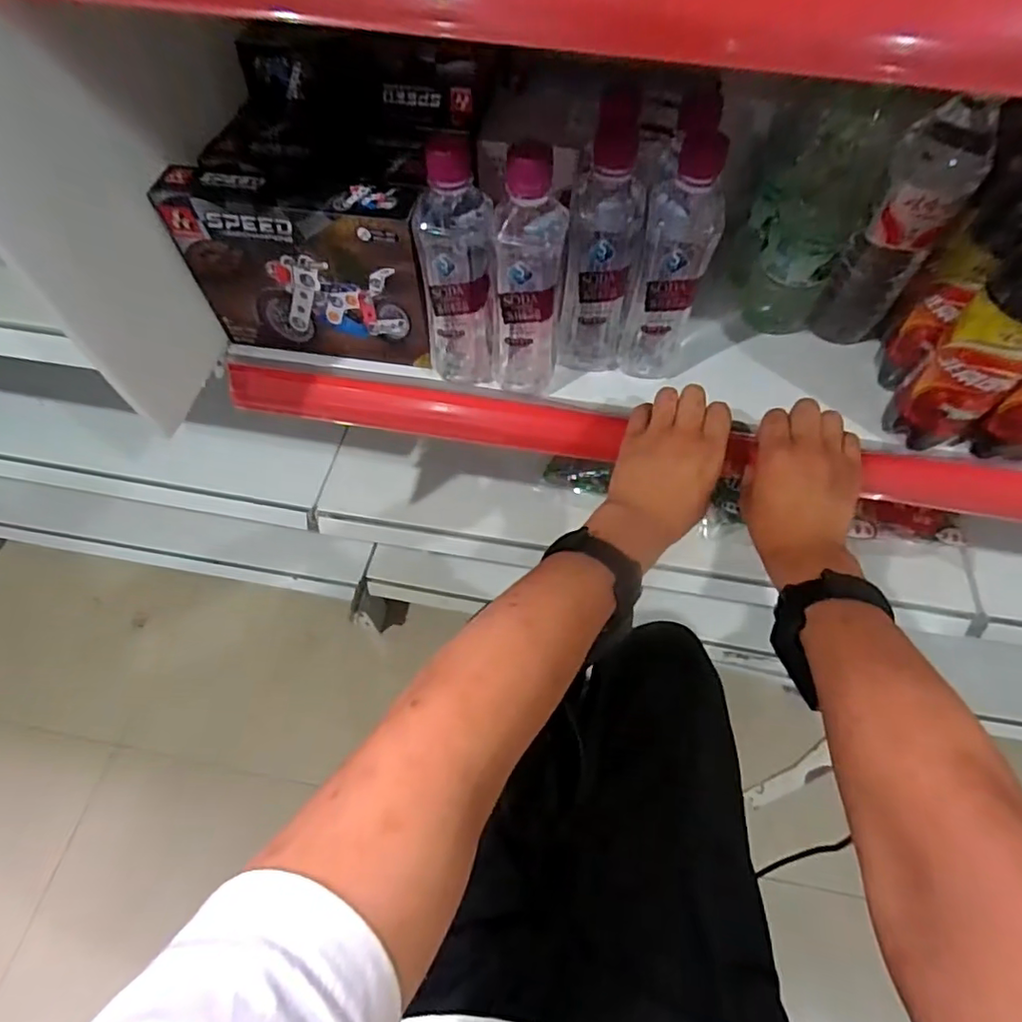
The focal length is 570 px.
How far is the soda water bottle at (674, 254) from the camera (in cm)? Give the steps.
Opposite edges: (703, 129), (654, 378)
True size ≈ 20.4 cm
Size in the image = √((703 − 654)² + (378 − 129)²) = 254 px
Distance from the camera = focal length × true size ÷ size in the image = 570 × 20.4 ÷ 254 = 45.8 cm
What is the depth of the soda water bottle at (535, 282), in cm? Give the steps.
Opposite edges: (540, 142), (514, 392)
True size ≈ 20.2 cm
Size in the image = √((540 − 514)² + (392 − 142)²) = 251 px
Distance from the camera = focal length × true size ÷ size in the image = 570 × 20.2 ÷ 251 = 45.9 cm
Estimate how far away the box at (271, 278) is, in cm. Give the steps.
Opposite edges: (164, 227), (415, 252)
True size ≈ 21.0 cm
Size in the image = √((415 − 164)² + (252 − 227)²) = 252 px
Distance from the camera = focal length × true size ÷ size in the image = 570 × 21.0 ÷ 252 = 47.5 cm
